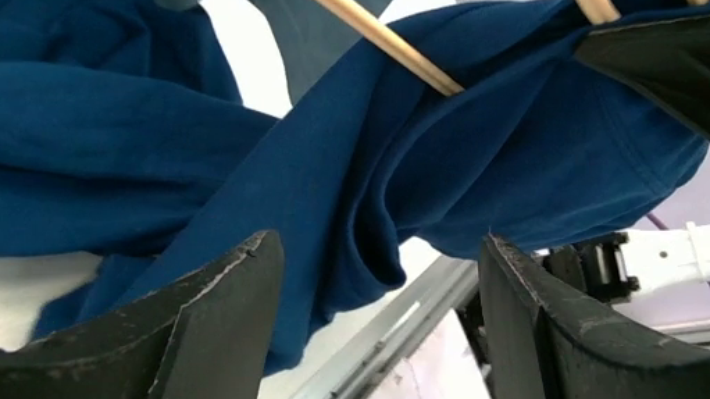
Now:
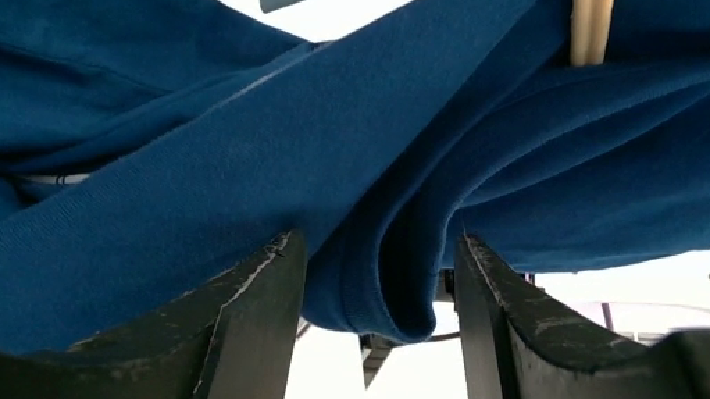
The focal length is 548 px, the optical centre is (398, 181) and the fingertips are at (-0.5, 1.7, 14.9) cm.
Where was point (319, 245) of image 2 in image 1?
[313, 247]
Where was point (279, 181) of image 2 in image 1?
[278, 208]
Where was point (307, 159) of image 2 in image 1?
[290, 189]
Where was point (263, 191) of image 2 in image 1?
[270, 217]
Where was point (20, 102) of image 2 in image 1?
[148, 208]
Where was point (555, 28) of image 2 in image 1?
[413, 78]
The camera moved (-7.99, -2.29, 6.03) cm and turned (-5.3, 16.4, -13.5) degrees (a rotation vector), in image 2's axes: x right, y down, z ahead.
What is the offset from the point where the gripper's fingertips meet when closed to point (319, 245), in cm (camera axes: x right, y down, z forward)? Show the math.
Same point in image 1: (313, 247)
Lens distortion: small
Without the rotation = (313, 247) rotated by (5.3, -16.4, 13.5) degrees = (134, 157)
Parallax in x = 134 - 319 = -185 px
Pixels from centre = 134 - 398 = -264 px
Depth = (focal length * move right - pixels from centre * move ahead) / parallax = (548 * (-7.99) - (-264) * 6.03) / (-185) = (-4378.52 - (-1591.92)) / (-185) = -2786.6 / (-185) = 15.1 cm
Right of the camera = (x - centre x) * depth / focal length = (319 - 398) * 15.1 / 548 = -2.2 cm
Down from the camera = (y - centre y) * depth / focal length = (245 - 181) * 15.1 / 548 = 1.8 cm
Offset = (right, down, depth) - fingertips = (-2.2, 1.8, 15.1) - (-0.5, 1.7, 14.9) = (-1.7, 0.1, 0.2) cm
Would closing now pinch that exact spot? yes
